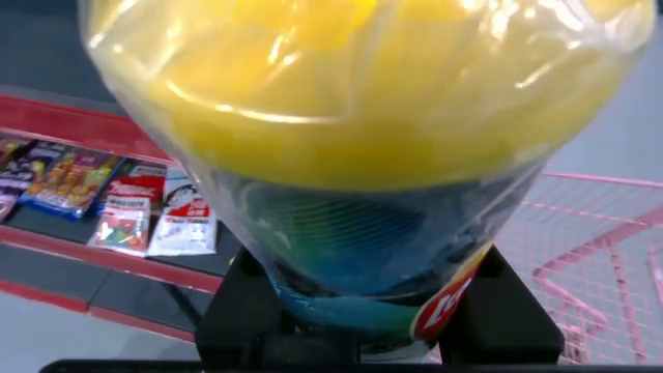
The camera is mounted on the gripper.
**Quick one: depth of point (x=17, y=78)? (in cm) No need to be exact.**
about 34 centimeters

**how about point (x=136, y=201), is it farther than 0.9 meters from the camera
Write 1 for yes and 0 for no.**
0

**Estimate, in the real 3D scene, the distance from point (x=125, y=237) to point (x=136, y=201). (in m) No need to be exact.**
about 0.08 meters

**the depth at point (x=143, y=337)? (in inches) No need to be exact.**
about 41 inches

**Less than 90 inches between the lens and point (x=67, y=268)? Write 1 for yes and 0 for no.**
1

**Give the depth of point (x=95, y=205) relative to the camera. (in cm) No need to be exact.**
about 73 centimeters

